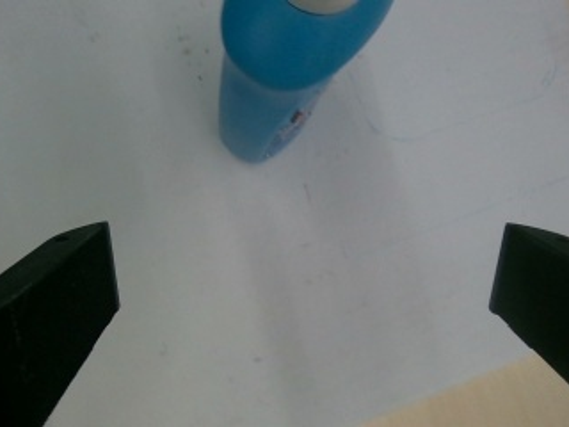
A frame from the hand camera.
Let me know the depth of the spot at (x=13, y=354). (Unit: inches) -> Roughly 2.3 in from the viewpoint.
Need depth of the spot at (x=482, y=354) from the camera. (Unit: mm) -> About 308 mm from the camera.
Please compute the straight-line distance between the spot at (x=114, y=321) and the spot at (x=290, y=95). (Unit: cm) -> About 21.2 cm apart.
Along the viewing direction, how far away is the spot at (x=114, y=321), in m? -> The camera is 0.268 m from the spot at (x=114, y=321).
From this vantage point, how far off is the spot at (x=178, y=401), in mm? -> 273 mm, roughly.
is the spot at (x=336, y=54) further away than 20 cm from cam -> No
